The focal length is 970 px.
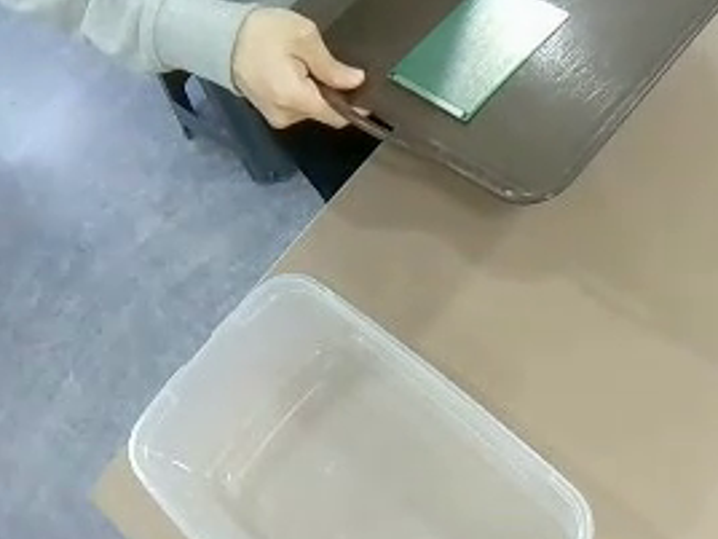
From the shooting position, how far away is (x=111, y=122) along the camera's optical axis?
2.190 m

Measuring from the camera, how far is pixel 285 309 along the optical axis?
2.478 feet

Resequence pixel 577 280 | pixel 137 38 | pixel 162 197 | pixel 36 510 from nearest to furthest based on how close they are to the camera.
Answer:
pixel 137 38 < pixel 577 280 < pixel 36 510 < pixel 162 197

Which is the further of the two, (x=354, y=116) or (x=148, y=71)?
(x=148, y=71)

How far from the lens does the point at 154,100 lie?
7.164ft

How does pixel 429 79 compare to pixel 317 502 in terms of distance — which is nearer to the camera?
pixel 429 79

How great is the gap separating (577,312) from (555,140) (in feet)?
0.624

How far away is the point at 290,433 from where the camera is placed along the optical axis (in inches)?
31.93

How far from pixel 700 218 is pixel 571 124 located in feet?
0.691

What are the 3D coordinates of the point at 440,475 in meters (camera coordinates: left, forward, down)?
(-0.063, 0.760, 0.164)

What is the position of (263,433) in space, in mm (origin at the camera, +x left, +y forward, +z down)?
(82, 811, 136)

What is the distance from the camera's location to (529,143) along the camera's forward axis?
66.0 centimetres

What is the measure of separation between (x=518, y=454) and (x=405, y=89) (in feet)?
0.909

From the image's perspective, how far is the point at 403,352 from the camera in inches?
27.57

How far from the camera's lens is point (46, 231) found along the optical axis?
210.3 cm

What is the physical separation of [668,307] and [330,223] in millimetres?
313

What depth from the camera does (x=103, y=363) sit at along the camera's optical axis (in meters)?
1.912

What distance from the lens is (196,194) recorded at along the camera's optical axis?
2.034m

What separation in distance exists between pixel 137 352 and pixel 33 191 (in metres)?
0.535

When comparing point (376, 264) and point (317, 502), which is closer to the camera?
point (317, 502)

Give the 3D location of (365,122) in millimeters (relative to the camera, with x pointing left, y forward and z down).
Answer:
(-3, 703, -107)

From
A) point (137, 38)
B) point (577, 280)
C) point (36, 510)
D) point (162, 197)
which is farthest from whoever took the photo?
point (162, 197)

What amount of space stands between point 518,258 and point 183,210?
130.7 cm
